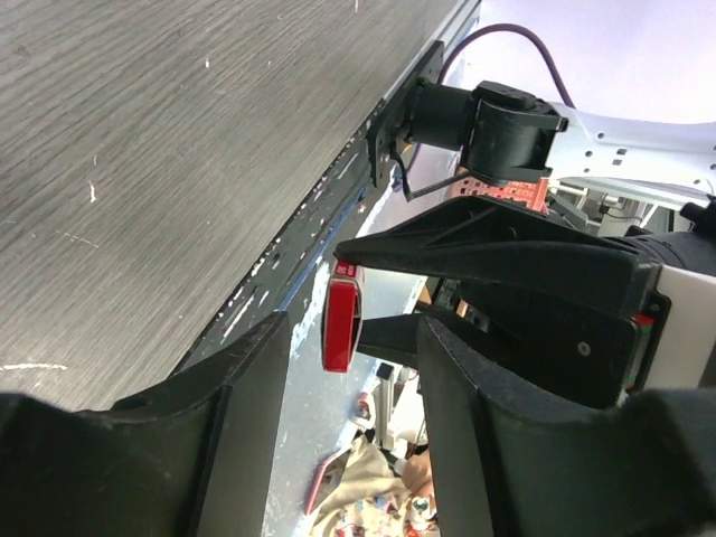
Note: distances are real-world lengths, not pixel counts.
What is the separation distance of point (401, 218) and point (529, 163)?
0.209 meters

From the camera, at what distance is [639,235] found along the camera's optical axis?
0.243 meters

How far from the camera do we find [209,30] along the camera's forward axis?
19.3cm

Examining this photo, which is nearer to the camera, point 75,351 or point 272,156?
point 75,351

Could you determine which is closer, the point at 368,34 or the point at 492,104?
the point at 368,34

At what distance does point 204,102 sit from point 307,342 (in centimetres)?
26.0

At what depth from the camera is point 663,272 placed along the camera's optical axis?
159 millimetres

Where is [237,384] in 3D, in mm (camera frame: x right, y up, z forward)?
(-23, -22, 84)

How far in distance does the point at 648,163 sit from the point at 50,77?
0.468m

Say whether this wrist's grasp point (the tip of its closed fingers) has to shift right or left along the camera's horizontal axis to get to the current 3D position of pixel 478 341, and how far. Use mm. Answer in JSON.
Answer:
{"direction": "right", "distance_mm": 61}

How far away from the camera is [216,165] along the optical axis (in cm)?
22.5

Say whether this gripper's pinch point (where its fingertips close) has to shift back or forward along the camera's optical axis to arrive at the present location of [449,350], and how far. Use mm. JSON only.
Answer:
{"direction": "back", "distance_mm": 45}

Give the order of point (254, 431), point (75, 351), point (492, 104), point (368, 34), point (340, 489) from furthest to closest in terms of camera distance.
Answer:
point (340, 489), point (492, 104), point (368, 34), point (75, 351), point (254, 431)

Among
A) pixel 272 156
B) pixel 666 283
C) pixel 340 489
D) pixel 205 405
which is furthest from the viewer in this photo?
pixel 340 489

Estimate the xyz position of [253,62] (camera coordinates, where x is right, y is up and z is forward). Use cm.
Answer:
(-5.5, 10.8, 22.6)

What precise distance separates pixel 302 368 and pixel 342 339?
268mm

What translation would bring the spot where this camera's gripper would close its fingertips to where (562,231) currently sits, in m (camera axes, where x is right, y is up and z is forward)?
(0.085, 0.033, 0.029)

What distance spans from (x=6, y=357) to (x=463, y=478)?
0.161m

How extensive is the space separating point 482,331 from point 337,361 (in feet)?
0.290

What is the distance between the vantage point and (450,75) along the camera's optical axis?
605mm

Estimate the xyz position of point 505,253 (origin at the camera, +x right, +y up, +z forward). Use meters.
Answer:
(0.058, 0.007, 0.174)

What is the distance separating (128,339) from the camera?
20.5 cm

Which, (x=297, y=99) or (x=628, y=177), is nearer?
(x=297, y=99)

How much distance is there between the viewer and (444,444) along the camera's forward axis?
0.100 metres

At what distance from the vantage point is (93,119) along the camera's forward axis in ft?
0.510

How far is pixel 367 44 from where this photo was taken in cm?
34.5

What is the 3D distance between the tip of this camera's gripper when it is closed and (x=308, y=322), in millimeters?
259
